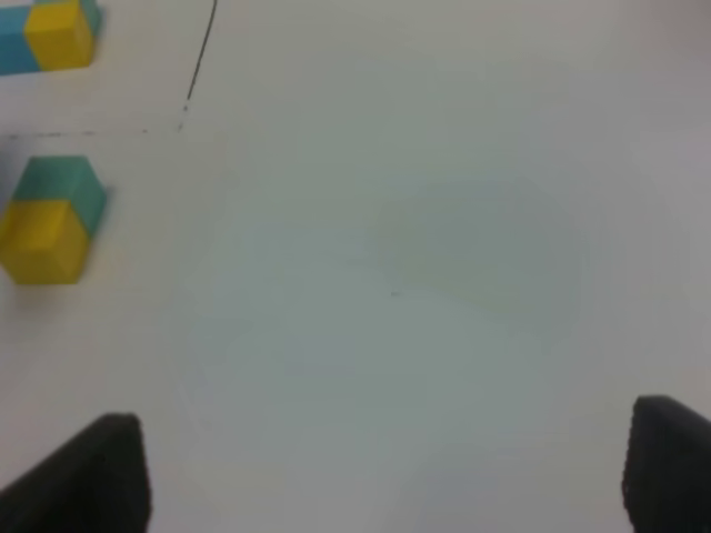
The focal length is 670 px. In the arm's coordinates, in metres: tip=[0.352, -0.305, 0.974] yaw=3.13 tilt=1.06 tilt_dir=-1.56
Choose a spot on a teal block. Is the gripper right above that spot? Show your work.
Teal block: at (61, 183)
Where the gripper would land: below the image
Error right in the image ≈ -0.172 m
Error up in the image ≈ 0.219 m
Image right, in the arm's axes = (cos(yaw), sin(yaw)) = (cos(3.13), sin(3.13)) = (-1.000, 0.012)
Image up, in the arm's axes = (-sin(yaw), cos(yaw)) = (-0.012, -1.000)
Move = error right × image right + error up × image up = -0.172 × (-1.000, 0.012) + 0.219 × (-0.012, -1.000) = (0.169, -0.221) m
Target = tip + move = (0.352, -0.305) + (0.169, -0.221) = (0.521, -0.526) m
Length of the move = √(0.169² + (-0.221)²) = 0.278 m
Lined up (within 0.02 m)? 0.278 ≥ 0.02, so no
